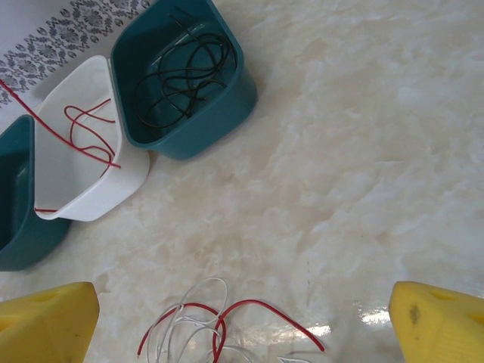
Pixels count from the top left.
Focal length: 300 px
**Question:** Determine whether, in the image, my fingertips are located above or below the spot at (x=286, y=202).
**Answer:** below

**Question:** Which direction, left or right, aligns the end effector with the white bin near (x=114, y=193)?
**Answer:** left

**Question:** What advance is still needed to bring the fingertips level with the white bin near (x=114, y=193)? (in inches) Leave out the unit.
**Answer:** 10.3

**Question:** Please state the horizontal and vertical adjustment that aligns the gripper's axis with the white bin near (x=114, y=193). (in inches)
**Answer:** 6.3 to the left and 3.9 down

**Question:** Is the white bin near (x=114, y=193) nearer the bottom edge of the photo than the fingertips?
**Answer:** no

